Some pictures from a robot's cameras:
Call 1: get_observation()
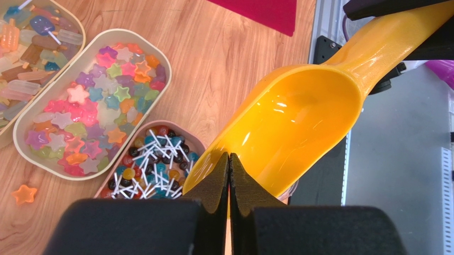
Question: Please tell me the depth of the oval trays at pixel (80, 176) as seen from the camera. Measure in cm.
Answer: approximately 26.6 centimeters

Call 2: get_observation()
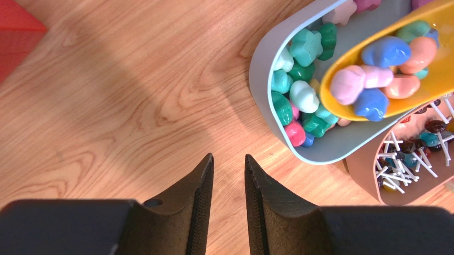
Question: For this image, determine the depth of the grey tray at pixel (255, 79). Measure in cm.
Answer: approximately 15.1 centimeters

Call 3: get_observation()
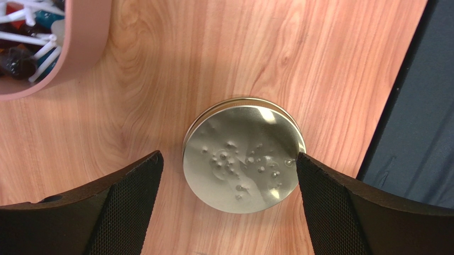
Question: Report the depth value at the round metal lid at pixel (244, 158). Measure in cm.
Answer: approximately 15.0 centimeters

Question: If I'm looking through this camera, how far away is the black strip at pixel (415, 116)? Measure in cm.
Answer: approximately 15.7 centimeters

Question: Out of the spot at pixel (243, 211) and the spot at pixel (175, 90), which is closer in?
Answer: the spot at pixel (175, 90)

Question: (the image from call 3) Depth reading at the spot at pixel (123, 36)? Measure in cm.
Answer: approximately 13.1 centimeters

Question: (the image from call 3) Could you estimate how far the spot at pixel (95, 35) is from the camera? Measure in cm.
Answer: approximately 10.8 centimeters

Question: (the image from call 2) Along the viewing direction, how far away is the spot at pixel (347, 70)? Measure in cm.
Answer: approximately 13.7 centimeters

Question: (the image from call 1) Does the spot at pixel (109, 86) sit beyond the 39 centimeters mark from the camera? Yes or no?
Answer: no

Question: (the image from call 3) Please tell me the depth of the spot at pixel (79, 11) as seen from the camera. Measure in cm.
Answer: approximately 9.1 centimeters

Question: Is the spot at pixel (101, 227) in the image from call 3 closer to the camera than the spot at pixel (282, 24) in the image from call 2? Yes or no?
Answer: yes

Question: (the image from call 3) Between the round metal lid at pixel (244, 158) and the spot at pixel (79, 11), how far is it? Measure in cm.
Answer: approximately 11.2 centimeters

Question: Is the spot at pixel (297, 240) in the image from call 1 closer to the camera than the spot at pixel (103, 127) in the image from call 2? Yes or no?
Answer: yes

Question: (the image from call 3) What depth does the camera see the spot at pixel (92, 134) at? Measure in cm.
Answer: approximately 15.3 centimeters

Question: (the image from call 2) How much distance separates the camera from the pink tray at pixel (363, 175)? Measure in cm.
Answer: approximately 20.6 centimeters

